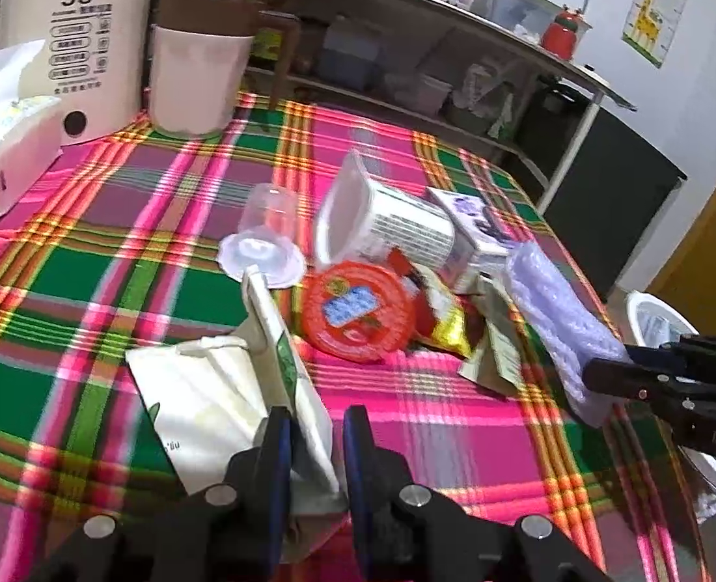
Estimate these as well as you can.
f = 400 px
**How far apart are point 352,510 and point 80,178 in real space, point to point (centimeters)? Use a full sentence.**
Point 80,178 lies at a distance from point 352,510 of about 25.8 centimeters.

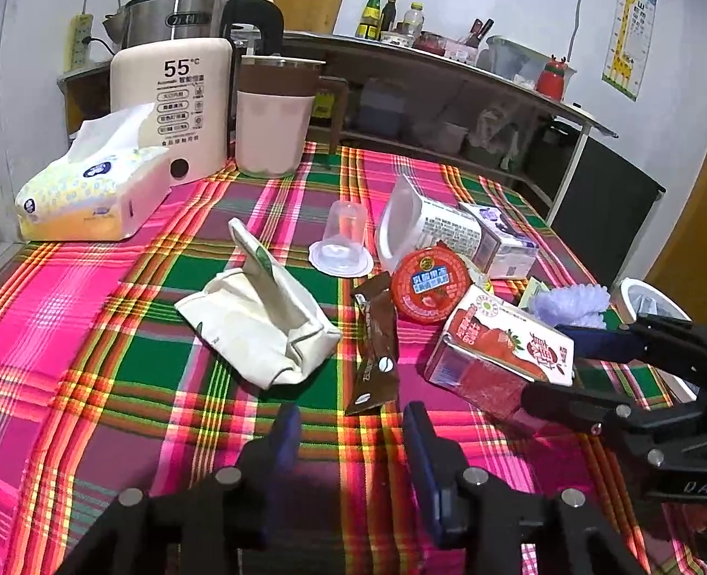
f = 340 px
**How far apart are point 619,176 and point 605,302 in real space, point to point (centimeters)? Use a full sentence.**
Point 605,302 lies at a distance from point 619,176 of about 133.3 centimeters.

